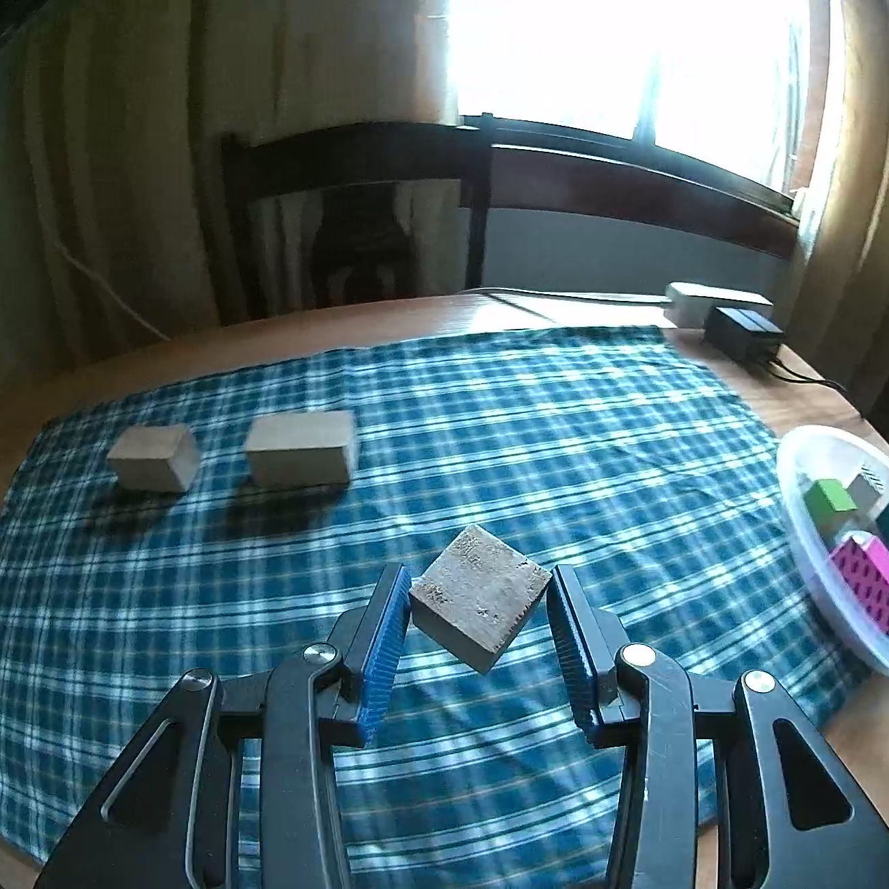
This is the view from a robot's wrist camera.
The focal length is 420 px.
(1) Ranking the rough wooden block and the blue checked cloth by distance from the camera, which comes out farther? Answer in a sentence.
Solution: The blue checked cloth is further away.
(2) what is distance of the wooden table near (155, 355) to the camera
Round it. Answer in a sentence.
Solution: It's roughly 33 cm from the lens.
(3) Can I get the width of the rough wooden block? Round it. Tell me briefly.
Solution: Around 3 cm, I'd say.
